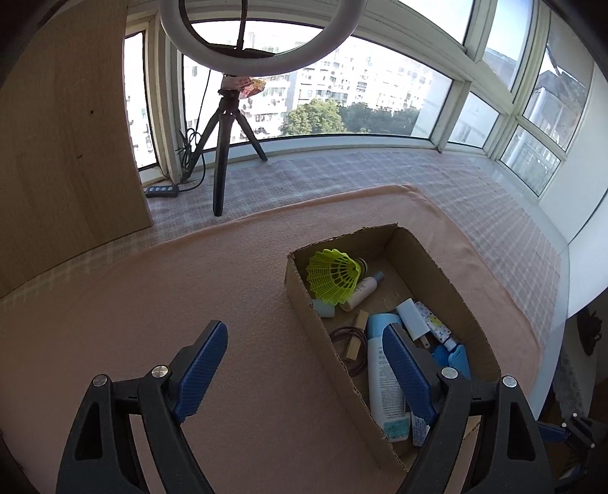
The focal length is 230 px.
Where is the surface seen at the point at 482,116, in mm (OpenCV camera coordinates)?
(910, -733, 771)

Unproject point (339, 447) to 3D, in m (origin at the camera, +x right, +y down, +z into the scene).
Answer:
(0.034, 0.187, 0.177)

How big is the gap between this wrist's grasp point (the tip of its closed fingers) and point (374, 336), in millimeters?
133

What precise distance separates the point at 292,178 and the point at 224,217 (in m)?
0.161

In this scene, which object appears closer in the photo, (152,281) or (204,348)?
(204,348)

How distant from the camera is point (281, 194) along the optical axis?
0.398 m

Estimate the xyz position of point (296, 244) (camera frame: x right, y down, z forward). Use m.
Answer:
(-0.012, -0.020, 0.328)

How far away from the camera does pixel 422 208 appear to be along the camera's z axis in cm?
43.9

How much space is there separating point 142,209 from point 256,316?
0.789 ft

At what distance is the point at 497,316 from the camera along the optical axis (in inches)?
11.81

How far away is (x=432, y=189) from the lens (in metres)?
0.517

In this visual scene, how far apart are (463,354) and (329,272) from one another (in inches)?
7.71

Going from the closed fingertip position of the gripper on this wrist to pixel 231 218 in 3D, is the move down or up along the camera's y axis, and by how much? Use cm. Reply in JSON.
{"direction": "up", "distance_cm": 9.8}

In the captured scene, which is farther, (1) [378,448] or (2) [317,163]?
(2) [317,163]

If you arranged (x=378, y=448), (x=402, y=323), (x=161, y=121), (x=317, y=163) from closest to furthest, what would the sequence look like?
(x=378, y=448) < (x=402, y=323) < (x=161, y=121) < (x=317, y=163)

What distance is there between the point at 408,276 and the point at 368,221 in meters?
0.127

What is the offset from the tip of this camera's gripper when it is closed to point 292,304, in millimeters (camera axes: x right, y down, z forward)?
(-16, 18, 141)

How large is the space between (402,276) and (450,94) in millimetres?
778

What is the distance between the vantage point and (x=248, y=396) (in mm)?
199

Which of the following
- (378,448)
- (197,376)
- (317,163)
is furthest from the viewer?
(317,163)

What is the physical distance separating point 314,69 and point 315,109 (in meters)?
0.106

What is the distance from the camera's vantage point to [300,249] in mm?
240

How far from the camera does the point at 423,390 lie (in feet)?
0.209

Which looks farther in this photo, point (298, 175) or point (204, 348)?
point (298, 175)

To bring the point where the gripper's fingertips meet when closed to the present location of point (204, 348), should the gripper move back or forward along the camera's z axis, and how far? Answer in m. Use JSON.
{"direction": "back", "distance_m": 0.047}

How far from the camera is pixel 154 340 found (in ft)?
0.700

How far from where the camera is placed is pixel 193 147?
0.338 metres
